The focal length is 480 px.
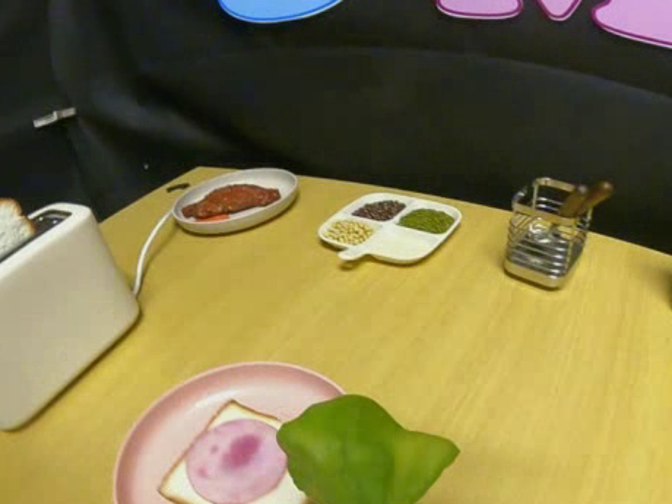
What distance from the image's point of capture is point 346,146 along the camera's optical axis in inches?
31.39

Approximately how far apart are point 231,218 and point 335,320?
27.2 cm

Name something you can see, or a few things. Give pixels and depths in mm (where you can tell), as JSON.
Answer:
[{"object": "pink plate", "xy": [157, 444], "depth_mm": 322}, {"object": "white toaster", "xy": [28, 313], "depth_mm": 380}, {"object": "lettuce leaf", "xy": [363, 462]}]

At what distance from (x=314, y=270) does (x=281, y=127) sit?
0.42 meters

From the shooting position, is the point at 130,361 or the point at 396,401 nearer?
the point at 396,401

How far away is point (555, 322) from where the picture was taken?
1.369ft

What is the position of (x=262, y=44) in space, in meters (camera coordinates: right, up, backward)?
(-0.134, 0.426, -0.762)

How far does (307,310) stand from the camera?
47.7 centimetres

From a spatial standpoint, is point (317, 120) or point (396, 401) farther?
point (317, 120)

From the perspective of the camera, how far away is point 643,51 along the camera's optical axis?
472mm

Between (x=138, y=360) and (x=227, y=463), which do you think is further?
(x=138, y=360)

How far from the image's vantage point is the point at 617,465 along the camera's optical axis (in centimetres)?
26.5

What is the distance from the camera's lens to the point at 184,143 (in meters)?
1.00

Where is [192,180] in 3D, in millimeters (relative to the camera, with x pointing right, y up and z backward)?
(-284, 175, -924)

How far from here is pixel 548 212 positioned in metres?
0.43

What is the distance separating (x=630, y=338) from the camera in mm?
384

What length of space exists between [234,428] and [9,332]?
247mm

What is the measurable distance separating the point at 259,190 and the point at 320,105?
0.20m
